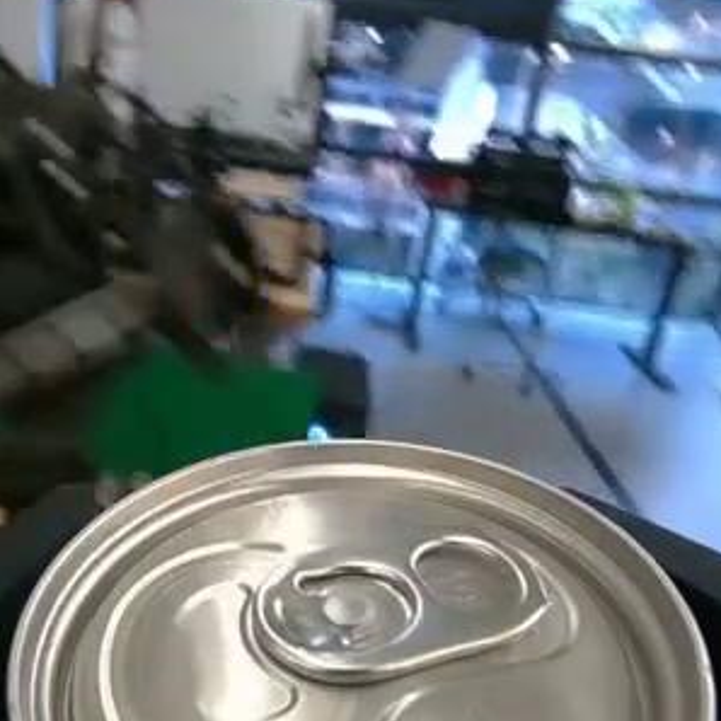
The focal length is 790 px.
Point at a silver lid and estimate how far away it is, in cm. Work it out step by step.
Pixel: (356, 644)
Endpoints: (15, 639), (700, 639)
Size in the image = 700 - 15 = 685 px
Actual size ≈ 6.5 cm
Distance = focal length · actual size / size in the image = 790 · 6.5 / 685 = 7.5 cm
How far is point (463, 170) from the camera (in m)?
3.81
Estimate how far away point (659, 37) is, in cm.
378.9
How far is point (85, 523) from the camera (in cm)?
9.1
